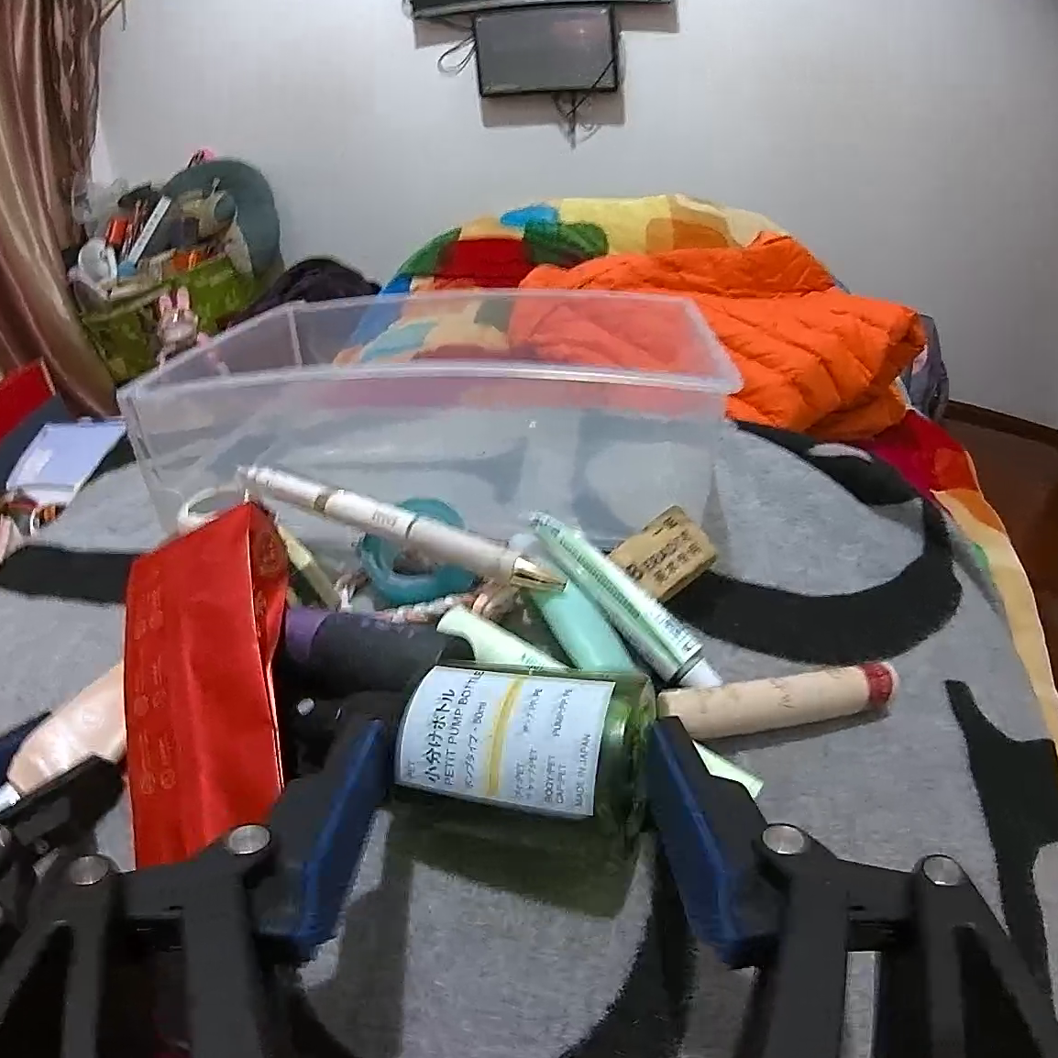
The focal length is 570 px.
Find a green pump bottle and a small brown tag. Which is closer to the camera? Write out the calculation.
Green pump bottle: pixel (523, 743), depth ≈ 10.7 cm
Small brown tag: pixel (665, 551), depth ≈ 19.1 cm
Compare the depths: 10.7 < 19.1
Answer: green pump bottle
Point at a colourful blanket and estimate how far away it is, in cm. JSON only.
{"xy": [578, 239], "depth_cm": 79.7}
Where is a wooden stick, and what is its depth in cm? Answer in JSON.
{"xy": [779, 698], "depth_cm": 15.0}
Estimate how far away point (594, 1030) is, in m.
0.094
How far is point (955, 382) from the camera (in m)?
1.483
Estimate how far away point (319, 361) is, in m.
0.343
